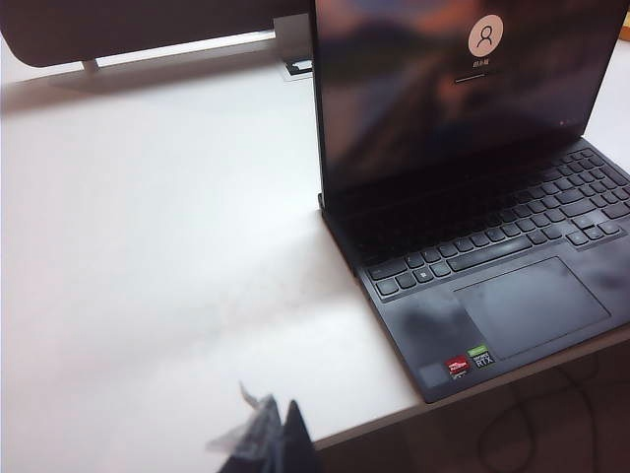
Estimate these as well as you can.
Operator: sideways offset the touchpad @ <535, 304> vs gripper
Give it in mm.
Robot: 203 right
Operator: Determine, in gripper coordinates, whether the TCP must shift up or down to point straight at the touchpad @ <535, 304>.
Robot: down
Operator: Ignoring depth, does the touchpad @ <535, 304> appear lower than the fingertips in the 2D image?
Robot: no
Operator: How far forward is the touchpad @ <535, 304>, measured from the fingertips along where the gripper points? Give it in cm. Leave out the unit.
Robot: 27.2
